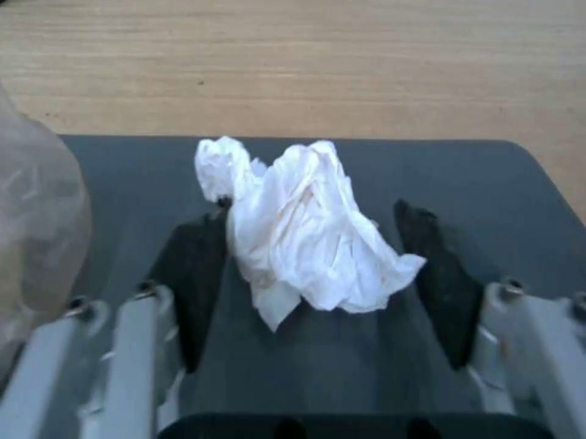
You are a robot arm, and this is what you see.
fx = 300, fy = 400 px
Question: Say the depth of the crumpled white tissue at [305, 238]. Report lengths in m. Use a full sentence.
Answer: The depth of the crumpled white tissue at [305, 238] is 0.119 m.

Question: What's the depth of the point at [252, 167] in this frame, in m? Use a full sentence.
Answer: The point at [252, 167] sits 0.137 m from the camera.

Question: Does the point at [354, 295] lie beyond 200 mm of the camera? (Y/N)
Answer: N

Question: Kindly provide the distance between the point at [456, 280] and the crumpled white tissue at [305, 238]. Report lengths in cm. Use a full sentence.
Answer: The straight-line distance between the point at [456, 280] and the crumpled white tissue at [305, 238] is 5.5 cm.

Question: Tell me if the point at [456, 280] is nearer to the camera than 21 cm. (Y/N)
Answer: Y

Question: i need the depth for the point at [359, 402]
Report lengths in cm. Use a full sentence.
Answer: The camera sees the point at [359, 402] at a depth of 11.3 cm.

